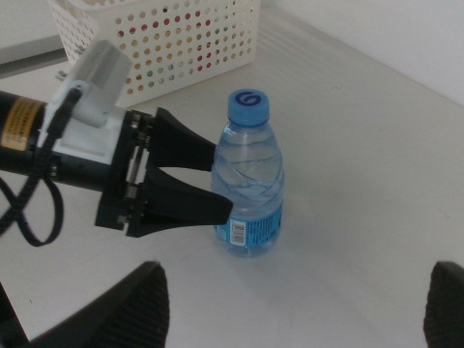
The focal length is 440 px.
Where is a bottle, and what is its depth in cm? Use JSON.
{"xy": [249, 174], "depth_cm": 34.7}
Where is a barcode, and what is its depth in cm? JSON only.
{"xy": [241, 232], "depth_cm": 38.5}
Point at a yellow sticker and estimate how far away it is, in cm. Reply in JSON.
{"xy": [19, 126], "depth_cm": 27.6}
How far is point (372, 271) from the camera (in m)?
0.42
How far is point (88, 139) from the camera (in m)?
0.28
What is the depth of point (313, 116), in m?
0.59
